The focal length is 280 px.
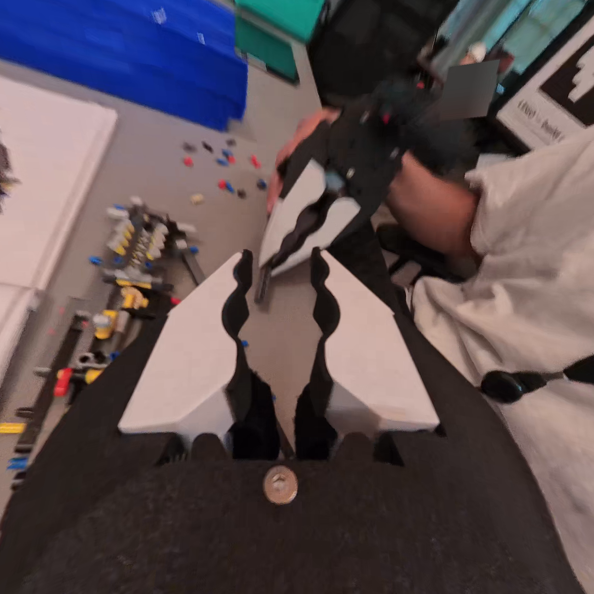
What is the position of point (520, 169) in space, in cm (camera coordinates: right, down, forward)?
(27.8, -16.0, 36.4)

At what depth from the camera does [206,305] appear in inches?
3.85

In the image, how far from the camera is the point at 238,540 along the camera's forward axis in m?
0.045

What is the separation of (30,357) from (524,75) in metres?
0.894

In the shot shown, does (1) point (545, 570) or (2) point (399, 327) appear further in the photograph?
(2) point (399, 327)

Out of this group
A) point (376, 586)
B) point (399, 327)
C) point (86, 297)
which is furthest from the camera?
point (86, 297)

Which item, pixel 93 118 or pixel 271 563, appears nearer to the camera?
pixel 271 563

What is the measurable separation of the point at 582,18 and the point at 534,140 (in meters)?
0.196

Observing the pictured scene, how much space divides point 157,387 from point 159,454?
0.018 m

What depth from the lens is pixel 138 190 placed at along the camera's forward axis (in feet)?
0.914

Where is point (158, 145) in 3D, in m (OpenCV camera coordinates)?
(-0.170, -0.185, 0.331)

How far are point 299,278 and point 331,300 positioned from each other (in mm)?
210

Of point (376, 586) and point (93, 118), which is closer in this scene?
point (376, 586)

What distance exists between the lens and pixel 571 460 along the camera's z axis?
239 millimetres

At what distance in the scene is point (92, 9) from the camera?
0.272 meters

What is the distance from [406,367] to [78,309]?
209 mm

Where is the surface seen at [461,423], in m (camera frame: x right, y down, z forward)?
(0.036, 0.028, 0.066)

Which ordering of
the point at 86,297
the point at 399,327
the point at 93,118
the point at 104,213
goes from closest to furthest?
the point at 399,327 < the point at 86,297 < the point at 104,213 < the point at 93,118

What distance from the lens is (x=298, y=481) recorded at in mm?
52

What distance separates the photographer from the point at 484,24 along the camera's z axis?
464.5cm

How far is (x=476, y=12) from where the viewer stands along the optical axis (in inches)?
186.66

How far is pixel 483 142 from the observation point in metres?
1.302

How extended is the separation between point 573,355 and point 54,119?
0.540 m
